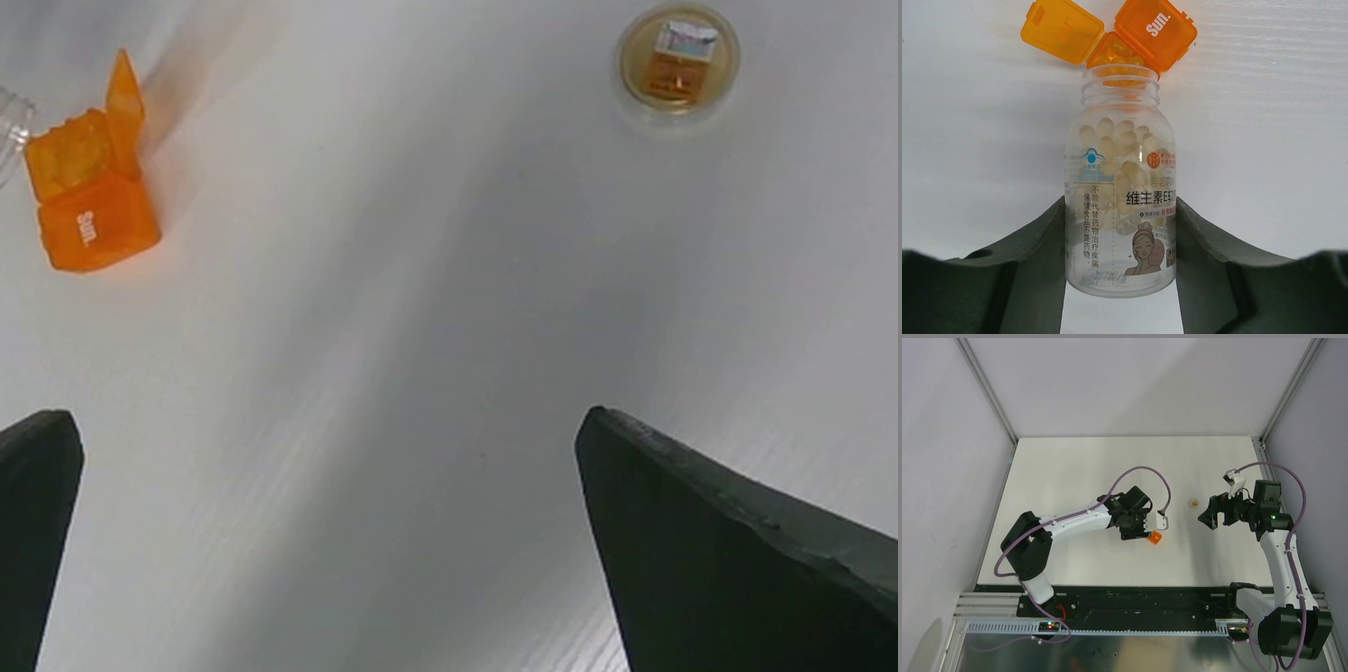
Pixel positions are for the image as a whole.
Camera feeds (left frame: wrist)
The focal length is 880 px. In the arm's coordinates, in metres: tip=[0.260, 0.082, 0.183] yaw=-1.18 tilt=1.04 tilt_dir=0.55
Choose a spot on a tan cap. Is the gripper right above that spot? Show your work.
Tan cap: at (677, 61)
Spot straight below the gripper: (459, 437)
Offset right in the picture: about 0.079 m
Offset up in the picture: about 0.122 m
Picture right, in the arm's axes = (cos(yaw), sin(yaw)) = (cos(-1.18), sin(-1.18)) = (0.381, -0.925)
Picture up, in the arm's axes = (-sin(yaw), cos(yaw)) = (0.925, 0.381)
Move = offset right * picture right + offset up * picture up = 0.079 * (0.381, -0.925) + 0.122 * (0.925, 0.381) = (0.143, -0.027) m
Target = tip + move = (0.260, 0.082) + (0.143, -0.027) = (0.403, 0.055) m
Length of the move = sqrt(0.143^2 + (-0.027)^2) = 0.146 m
Lined up (within 0.02 m)? 0.146 >= 0.02, so no
